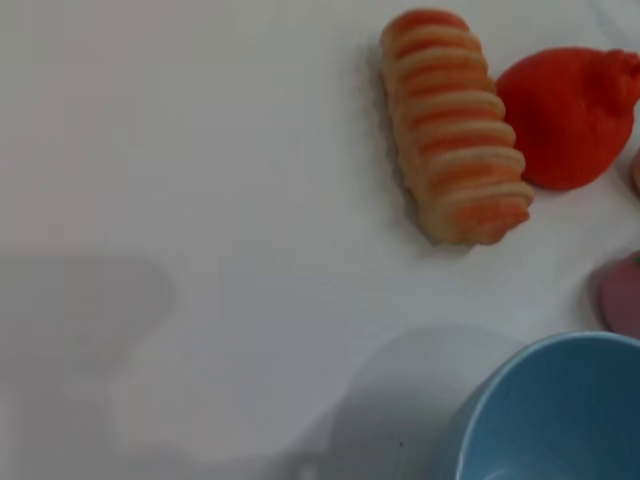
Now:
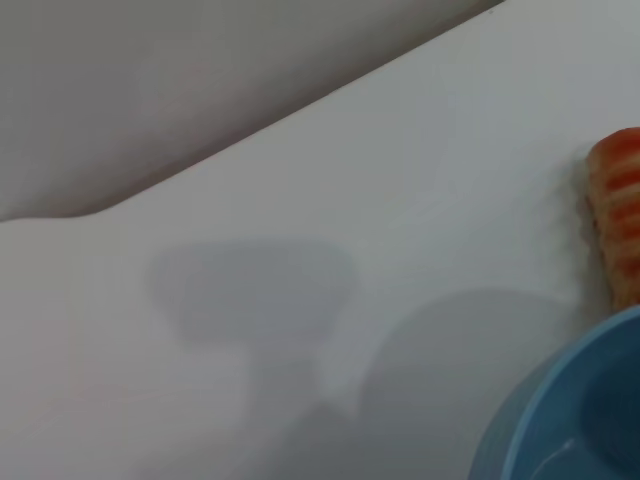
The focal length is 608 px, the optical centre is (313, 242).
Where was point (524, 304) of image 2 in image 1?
[322, 159]
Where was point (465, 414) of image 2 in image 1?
[263, 249]
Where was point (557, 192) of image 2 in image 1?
[354, 69]
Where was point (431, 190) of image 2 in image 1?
[238, 51]
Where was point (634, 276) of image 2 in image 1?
[416, 132]
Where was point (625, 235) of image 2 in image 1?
[410, 98]
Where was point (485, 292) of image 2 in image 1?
[287, 146]
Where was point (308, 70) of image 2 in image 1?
out of view
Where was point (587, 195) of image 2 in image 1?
[380, 74]
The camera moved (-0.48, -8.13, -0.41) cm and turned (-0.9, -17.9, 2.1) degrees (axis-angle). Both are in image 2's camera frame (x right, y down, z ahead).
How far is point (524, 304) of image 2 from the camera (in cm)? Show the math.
In image 1: (322, 159)
Lens distortion: small
Without the rotation = (322, 159) rotated by (0.9, 17.9, -2.1) degrees = (516, 140)
Disparity in y = 140 - 304 = -164 px
Pixels from centre = 140 - 242 = -102 px
Depth = (focal length * move down - pixels from centre * move ahead) / disparity = (608 * (-8.13) - (-102) * (-0.41)) / (-164) = (-4943.04 - 41.82) / (-164) = -4984.86 / (-164) = 30.4 cm
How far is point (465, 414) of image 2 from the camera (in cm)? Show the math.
In image 1: (263, 249)
Lens distortion: small
Without the rotation = (263, 249) rotated by (0.9, 17.9, -2.1) degrees = (456, 238)
Disparity in y = 238 - 414 = -176 px
Pixels from centre = 238 - 242 = -4 px
Depth = (focal length * move down - pixels from centre * move ahead) / disparity = (608 * (-8.13) - (-4) * (-0.41)) / (-176) = (-4943.04 - 1.64) / (-176) = -4944.68 / (-176) = 28.1 cm
